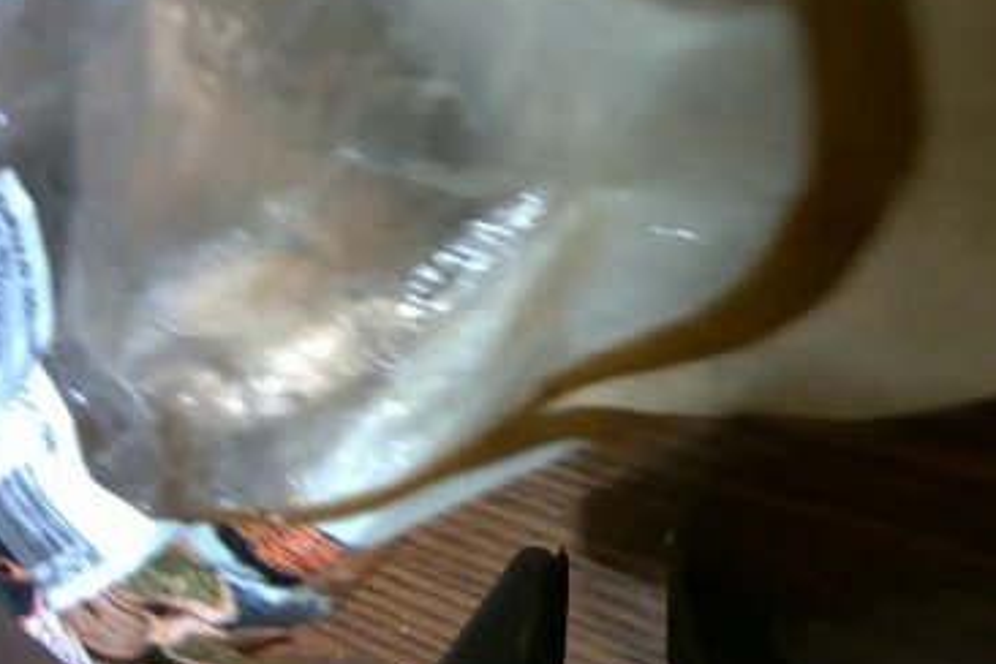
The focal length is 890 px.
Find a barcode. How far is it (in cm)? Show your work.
Location: (55, 553)
Edges: (0, 481), (76, 578)
Size in pixels = sqrt((76 - 0)^2 + (578 - 481)^2) = 123 px
True size: about 1.6 cm
Depth = focal length * true size / size in pixels = 890 * 1.6 / 123 = 11.6 cm
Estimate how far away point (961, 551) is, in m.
0.081
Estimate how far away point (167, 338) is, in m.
0.099
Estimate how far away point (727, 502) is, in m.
0.091
